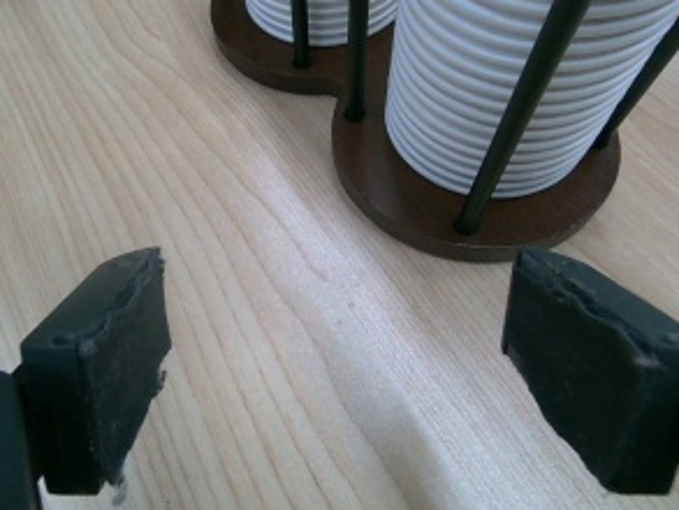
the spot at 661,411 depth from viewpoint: 7.0 centimeters
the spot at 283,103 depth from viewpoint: 22.2 centimeters
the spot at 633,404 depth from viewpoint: 7.0 centimeters
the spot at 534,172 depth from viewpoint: 17.2 centimeters
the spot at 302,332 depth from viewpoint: 17.2 centimeters
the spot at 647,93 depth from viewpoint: 22.4 centimeters
